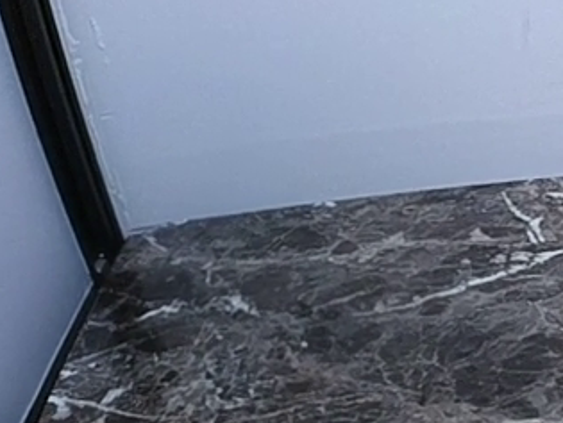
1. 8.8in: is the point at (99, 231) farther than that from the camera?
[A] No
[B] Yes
B
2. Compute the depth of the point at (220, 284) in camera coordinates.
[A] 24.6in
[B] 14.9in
B
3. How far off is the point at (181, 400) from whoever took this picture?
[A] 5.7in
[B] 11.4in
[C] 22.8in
B
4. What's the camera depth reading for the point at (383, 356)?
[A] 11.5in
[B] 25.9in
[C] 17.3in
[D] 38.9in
A
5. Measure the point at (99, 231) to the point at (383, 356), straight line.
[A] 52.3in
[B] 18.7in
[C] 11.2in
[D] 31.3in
C
